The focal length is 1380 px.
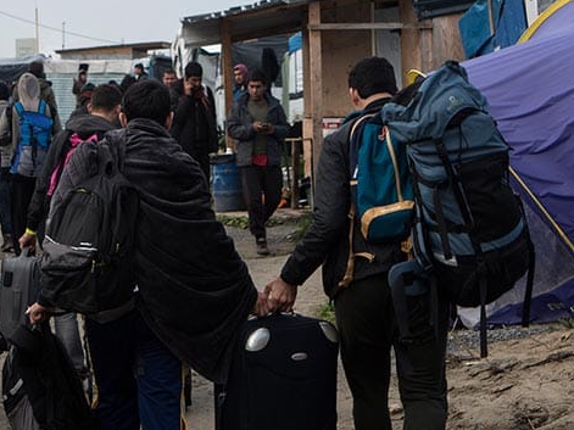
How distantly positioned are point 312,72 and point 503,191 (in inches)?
487

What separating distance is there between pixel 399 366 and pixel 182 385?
0.88 meters

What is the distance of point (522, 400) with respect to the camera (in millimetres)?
7722

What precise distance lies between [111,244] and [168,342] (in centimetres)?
46

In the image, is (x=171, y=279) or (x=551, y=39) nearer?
(x=171, y=279)

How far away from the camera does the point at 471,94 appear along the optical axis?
553 centimetres

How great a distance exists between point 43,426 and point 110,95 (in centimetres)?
155

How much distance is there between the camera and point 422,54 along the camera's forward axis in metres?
18.2

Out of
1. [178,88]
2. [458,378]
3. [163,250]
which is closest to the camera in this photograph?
[163,250]

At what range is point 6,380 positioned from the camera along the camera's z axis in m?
5.85

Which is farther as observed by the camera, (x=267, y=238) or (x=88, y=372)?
(x=267, y=238)

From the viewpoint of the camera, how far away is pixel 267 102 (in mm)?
14757

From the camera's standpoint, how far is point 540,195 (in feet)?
31.2

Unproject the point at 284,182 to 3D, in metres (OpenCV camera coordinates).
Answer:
(-0.04, -0.50, 20.91)

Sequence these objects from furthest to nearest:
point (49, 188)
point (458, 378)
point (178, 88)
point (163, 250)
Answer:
point (178, 88) → point (458, 378) → point (49, 188) → point (163, 250)

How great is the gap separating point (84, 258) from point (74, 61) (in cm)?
3122

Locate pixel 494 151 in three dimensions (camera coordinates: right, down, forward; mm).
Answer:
(810, -251, 5488)

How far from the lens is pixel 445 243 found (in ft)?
17.7

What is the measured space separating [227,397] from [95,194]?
98 cm

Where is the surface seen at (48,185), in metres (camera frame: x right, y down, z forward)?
(-1.22, -0.15, 6.98)

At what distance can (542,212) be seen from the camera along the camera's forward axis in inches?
375

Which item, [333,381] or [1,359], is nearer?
[333,381]

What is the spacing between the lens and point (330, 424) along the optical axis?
5.68 meters
